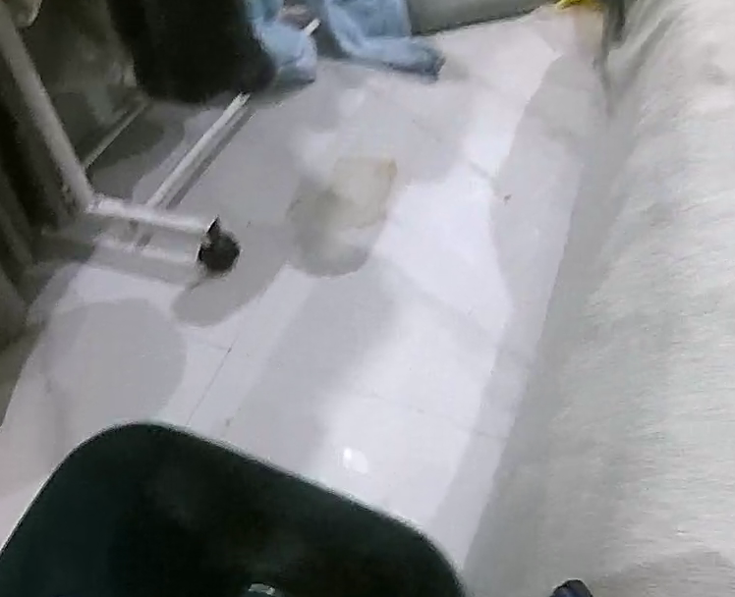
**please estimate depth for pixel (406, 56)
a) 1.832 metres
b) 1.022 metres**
b) 1.022 metres

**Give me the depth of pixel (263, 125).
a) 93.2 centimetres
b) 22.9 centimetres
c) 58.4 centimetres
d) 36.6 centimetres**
a) 93.2 centimetres

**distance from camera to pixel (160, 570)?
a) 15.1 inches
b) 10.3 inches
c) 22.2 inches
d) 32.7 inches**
a) 15.1 inches

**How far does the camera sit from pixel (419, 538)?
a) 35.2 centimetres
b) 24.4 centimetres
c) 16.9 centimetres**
b) 24.4 centimetres

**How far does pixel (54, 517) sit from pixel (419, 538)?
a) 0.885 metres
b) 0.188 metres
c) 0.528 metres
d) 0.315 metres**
b) 0.188 metres

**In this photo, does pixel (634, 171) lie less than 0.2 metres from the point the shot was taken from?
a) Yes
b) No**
b) No

